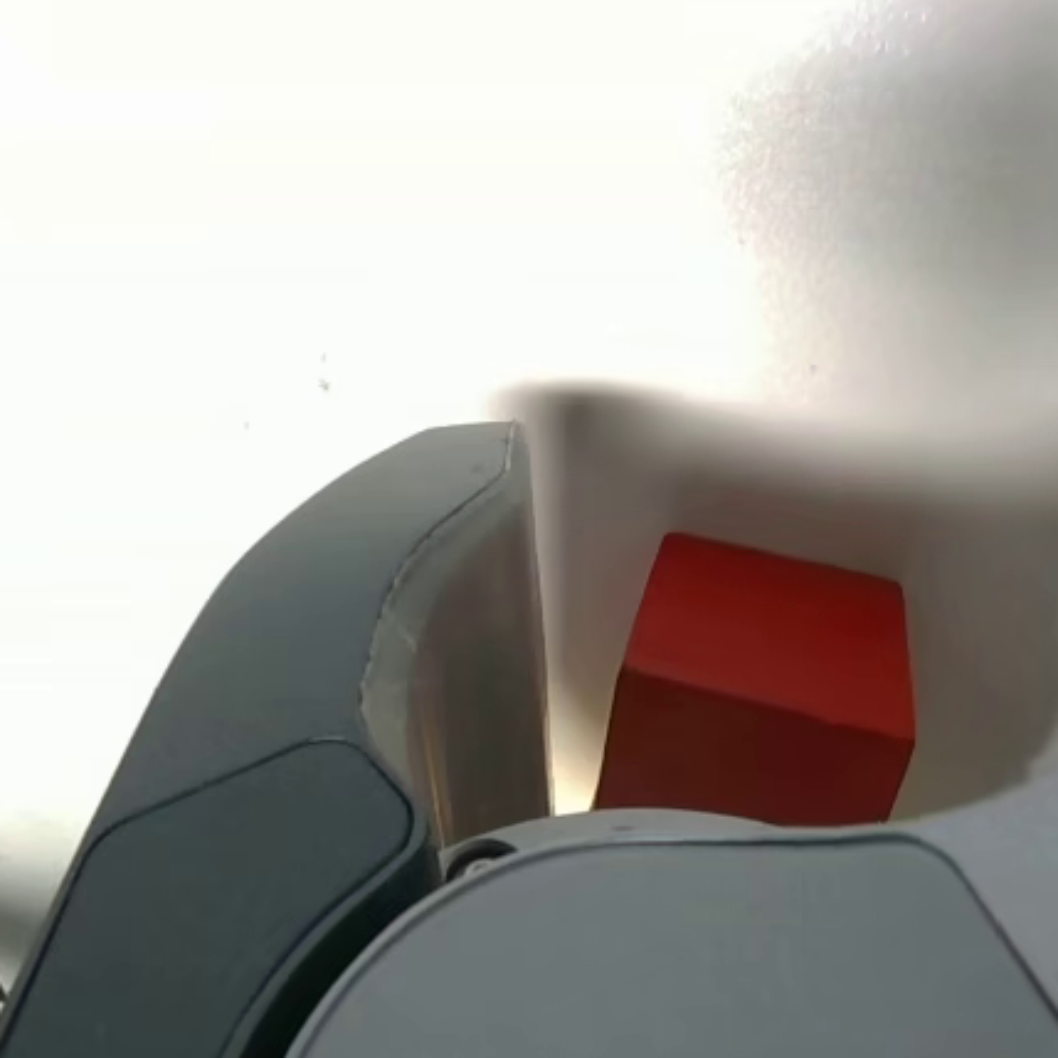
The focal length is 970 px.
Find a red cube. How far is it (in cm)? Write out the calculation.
Pixel: (763, 704)
Edges: (621, 667), (910, 718)
Apparent span = √((910 - 621)² + (718 - 667)²) = 293 px
True span ≈ 3.8 cm
Distance = focal length × true span / apparent span = 970 × 3.8 / 293 = 12.6 cm
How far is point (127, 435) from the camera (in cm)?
19.2
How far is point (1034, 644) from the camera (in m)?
0.15
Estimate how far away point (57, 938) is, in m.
0.06
